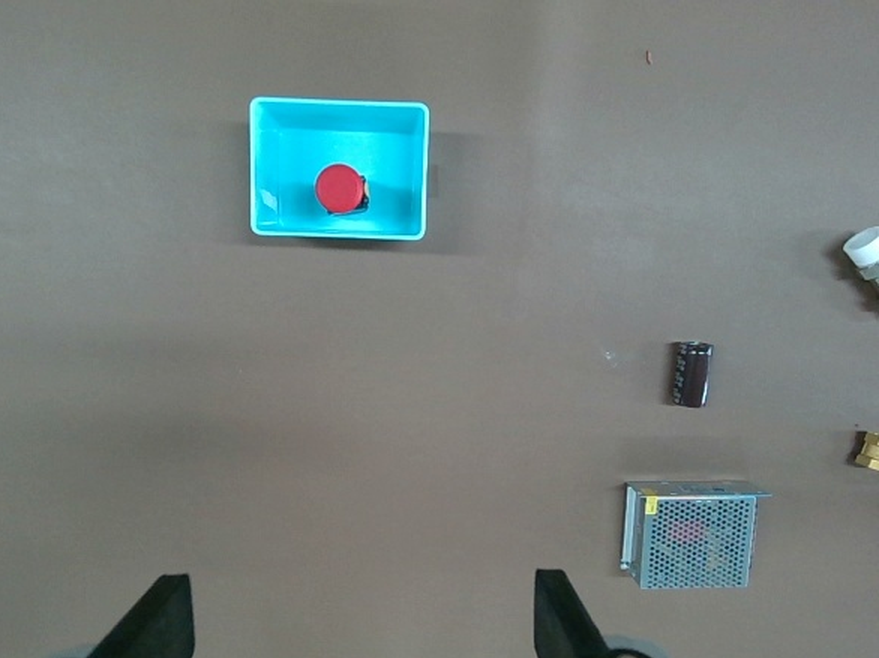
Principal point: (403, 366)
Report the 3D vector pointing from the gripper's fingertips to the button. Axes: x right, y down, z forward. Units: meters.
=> (-0.041, -0.205, 0.302)
